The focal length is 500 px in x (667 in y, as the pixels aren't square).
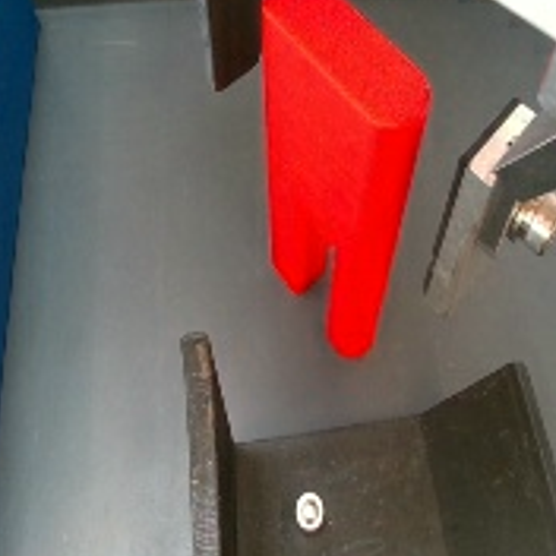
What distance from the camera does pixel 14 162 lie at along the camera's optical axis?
0.23 meters

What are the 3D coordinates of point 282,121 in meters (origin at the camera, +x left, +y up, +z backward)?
(-0.002, 0.036, -0.153)

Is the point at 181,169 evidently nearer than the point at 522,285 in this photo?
No

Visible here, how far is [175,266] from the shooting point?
0.723ft

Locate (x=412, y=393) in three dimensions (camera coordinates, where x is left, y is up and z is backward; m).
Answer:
(-0.053, -0.034, -0.195)

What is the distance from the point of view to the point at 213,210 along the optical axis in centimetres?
23.2

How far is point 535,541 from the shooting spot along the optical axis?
0.471 ft

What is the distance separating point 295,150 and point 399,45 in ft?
0.51

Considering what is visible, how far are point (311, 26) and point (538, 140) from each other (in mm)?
63

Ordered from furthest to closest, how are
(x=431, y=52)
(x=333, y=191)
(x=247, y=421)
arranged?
(x=431, y=52)
(x=247, y=421)
(x=333, y=191)

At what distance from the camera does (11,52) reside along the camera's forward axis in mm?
243

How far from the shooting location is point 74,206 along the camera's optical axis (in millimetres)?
234

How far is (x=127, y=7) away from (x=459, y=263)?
0.25m

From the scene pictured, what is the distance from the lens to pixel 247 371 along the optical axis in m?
0.20

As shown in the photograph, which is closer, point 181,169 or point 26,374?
point 26,374

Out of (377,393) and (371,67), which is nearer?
(371,67)

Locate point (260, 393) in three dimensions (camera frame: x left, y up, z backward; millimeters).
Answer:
(7, -34, -197)

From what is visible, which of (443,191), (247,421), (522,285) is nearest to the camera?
(247,421)

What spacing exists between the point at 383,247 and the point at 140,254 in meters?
0.12

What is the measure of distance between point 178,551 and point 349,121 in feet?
0.41

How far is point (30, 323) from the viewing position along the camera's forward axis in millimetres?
211

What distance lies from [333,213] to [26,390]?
134 millimetres

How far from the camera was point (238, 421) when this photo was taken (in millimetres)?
192
